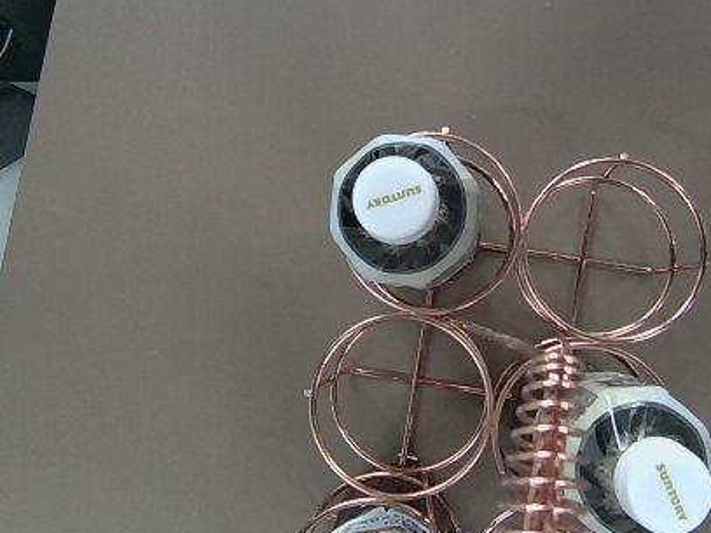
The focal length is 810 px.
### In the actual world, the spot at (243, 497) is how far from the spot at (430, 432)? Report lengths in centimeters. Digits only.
12.0

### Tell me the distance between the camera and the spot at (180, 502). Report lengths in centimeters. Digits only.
51.0

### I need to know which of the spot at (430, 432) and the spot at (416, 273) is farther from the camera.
spot at (430, 432)

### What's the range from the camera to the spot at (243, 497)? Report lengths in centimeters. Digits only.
50.5

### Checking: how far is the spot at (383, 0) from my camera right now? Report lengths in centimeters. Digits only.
50.8

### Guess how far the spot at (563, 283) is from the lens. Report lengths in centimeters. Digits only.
48.3

